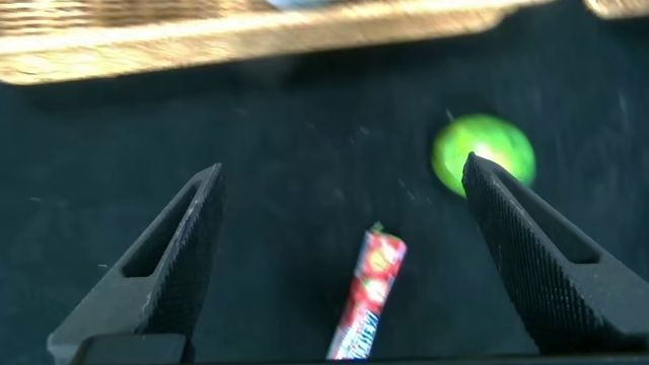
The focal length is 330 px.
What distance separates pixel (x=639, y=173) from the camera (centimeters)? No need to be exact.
33 centimetres

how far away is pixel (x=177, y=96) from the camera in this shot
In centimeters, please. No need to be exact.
24 centimetres

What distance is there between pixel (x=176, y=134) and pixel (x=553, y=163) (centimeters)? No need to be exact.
33 centimetres

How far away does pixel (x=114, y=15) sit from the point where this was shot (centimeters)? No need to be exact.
22 centimetres

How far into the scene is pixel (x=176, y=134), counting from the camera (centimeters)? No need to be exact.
24 centimetres

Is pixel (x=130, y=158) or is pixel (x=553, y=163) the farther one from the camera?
Pixel (x=553, y=163)

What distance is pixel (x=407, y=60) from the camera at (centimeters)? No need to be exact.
27 centimetres

